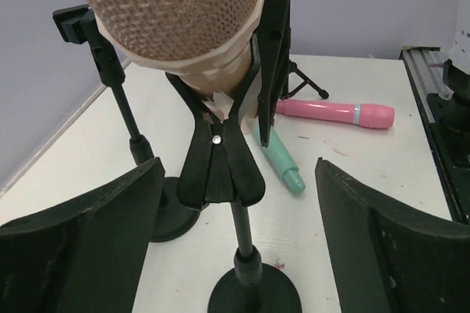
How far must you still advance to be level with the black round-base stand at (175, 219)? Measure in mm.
102 mm

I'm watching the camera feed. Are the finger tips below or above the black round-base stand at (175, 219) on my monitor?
Above

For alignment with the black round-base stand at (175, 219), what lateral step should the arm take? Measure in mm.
Left by 103 mm

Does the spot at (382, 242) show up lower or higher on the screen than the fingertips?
Lower

